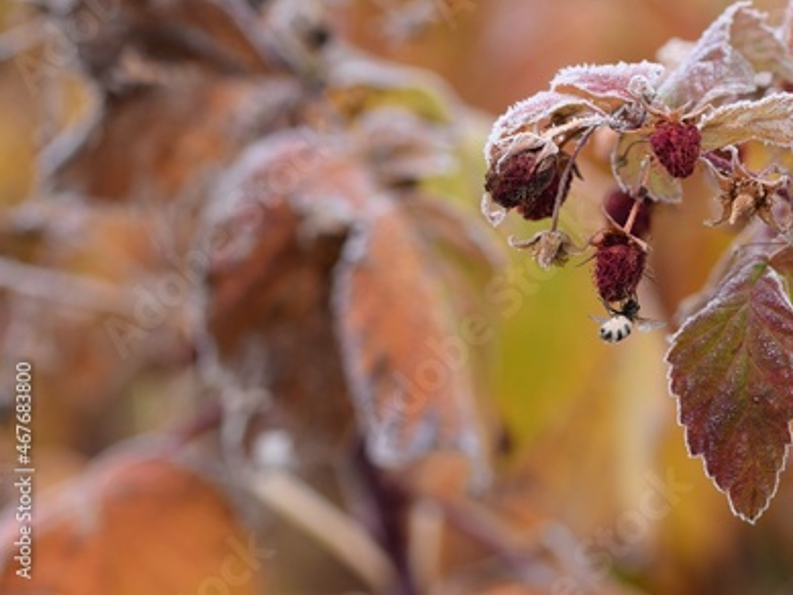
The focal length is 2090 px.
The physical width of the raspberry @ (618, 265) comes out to 0.4 inches.
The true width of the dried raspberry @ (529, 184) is 0.6 inches.
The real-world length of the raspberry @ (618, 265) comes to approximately 0.6 inches.
